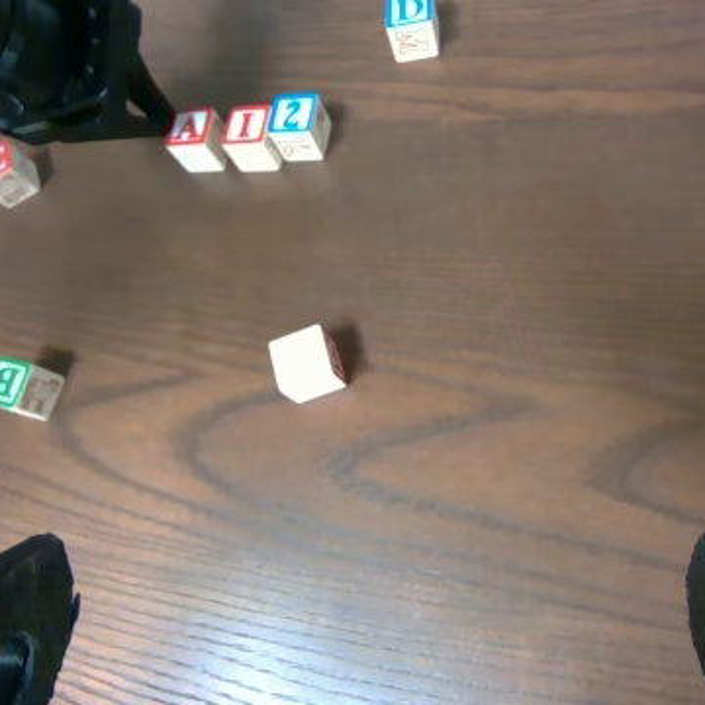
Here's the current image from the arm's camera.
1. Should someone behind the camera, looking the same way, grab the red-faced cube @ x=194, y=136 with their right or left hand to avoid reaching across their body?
left
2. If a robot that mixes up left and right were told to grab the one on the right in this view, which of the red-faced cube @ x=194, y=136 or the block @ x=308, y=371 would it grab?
the red-faced cube
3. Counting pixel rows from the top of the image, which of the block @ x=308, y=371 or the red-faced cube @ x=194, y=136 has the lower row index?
the red-faced cube
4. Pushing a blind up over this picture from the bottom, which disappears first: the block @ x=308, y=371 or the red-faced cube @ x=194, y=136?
the block
